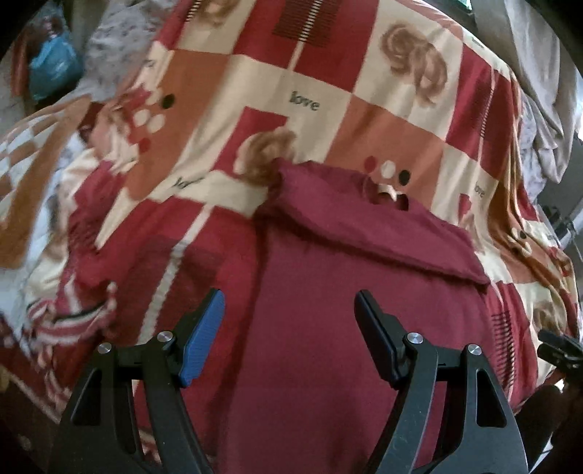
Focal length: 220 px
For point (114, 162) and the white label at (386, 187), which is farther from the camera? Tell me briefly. The more distant is the white label at (386, 187).
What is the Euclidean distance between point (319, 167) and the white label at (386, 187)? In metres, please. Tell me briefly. It's about 0.136 m.
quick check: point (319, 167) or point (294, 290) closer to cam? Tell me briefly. Closer: point (294, 290)
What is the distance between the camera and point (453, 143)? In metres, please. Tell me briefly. Depth: 0.382 m.
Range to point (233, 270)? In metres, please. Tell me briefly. Roughly 0.217 m from the viewpoint.
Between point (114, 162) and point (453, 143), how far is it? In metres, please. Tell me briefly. Close to 0.673 m.
